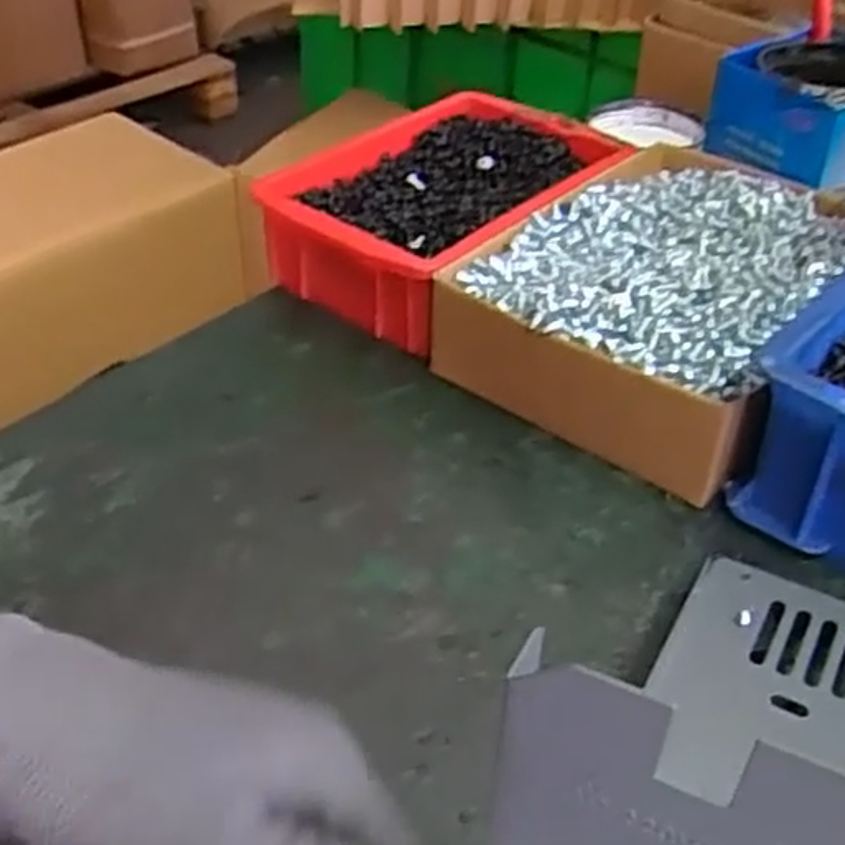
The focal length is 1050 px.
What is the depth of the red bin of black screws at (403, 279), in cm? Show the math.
Edges: (253, 195), (628, 147)
Physical span ~ 21.5 cm
Span in the image = sqrt((628 - 253)**2 + (195 - 147)**2) = 378 px
Depth = focal length * physical span / span in the image = 1050 * 21.5 / 378 = 59.7 cm
